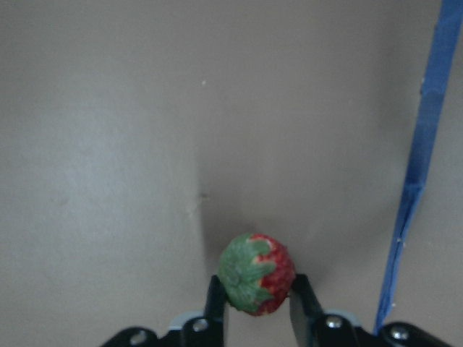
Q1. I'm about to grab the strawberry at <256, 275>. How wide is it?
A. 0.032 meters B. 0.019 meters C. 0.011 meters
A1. A. 0.032 meters

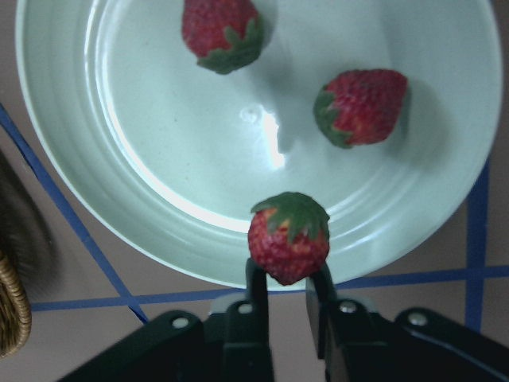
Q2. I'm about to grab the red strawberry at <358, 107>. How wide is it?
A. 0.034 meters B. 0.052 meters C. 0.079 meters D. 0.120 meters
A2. A. 0.034 meters

